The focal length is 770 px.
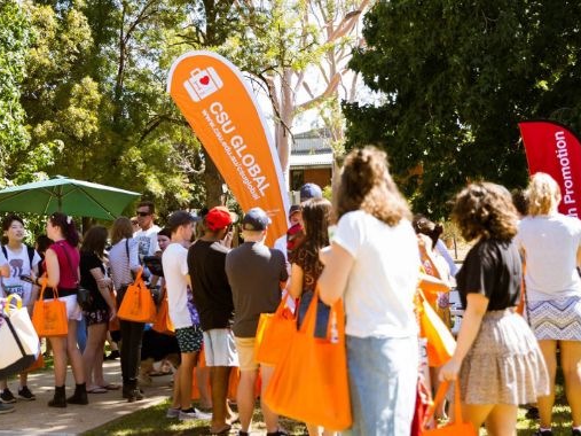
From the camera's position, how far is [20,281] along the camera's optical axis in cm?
860

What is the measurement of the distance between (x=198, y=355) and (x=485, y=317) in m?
3.89

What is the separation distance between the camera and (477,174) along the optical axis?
1360cm

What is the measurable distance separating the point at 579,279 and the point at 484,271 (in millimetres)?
1996

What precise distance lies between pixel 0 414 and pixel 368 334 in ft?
18.2

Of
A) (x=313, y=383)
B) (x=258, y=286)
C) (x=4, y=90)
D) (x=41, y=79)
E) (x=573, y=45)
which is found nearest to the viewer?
(x=313, y=383)

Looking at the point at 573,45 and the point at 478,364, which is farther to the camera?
the point at 573,45

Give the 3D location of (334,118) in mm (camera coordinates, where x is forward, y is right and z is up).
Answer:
(36338, 2063, 4697)

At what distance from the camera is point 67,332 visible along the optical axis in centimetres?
786

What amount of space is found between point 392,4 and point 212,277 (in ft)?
29.3

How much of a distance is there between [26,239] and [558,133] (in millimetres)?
13718

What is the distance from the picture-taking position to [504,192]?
4.31 meters

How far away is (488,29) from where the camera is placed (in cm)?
1262

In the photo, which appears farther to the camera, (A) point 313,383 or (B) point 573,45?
(B) point 573,45

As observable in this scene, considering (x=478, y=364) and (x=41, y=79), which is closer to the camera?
(x=478, y=364)

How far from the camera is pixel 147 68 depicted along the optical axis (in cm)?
2546

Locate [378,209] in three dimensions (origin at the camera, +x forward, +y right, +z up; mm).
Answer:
(3726, 428, 42)

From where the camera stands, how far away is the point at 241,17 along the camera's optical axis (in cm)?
2305

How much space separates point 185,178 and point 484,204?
27.4 meters

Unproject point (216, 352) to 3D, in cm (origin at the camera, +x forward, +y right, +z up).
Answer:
(652, -63, -115)

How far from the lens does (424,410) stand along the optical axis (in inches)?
157

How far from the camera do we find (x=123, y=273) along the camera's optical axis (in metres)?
8.49

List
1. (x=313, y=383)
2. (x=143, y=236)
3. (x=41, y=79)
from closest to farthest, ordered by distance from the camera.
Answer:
1. (x=313, y=383)
2. (x=143, y=236)
3. (x=41, y=79)
